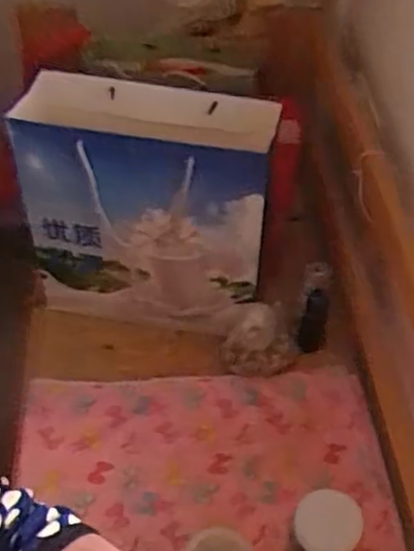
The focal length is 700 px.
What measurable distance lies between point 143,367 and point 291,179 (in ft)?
1.48

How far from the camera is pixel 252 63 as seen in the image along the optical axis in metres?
1.21

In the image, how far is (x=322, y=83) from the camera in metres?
1.21

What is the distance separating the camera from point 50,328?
114.8 cm

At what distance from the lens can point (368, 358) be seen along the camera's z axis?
1.01m

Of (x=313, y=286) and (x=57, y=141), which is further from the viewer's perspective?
(x=313, y=286)

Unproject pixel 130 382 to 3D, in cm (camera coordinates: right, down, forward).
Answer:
(-11.2, 15.9, 104.1)

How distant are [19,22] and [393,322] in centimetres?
81.2

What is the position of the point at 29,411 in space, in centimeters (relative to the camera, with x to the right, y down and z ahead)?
(-24.3, 18.8, 97.4)

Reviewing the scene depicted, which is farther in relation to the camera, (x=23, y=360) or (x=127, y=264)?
(x=23, y=360)

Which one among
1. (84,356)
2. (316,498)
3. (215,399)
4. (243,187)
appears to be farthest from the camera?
(84,356)

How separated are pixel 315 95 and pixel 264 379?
1.619 feet

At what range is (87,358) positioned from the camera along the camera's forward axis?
3.724 ft

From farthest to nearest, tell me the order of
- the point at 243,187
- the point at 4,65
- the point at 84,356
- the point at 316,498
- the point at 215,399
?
the point at 4,65, the point at 84,356, the point at 215,399, the point at 243,187, the point at 316,498

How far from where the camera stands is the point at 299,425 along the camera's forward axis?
995 millimetres

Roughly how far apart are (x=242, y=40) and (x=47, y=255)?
0.49m

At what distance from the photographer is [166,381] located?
3.413ft

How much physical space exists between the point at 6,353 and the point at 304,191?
59.5 centimetres

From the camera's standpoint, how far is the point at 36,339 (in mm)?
1155

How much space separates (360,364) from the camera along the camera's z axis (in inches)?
40.05

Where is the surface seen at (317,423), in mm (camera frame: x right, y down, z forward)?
(161, 215, 1001)

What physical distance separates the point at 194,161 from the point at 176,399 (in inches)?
13.28
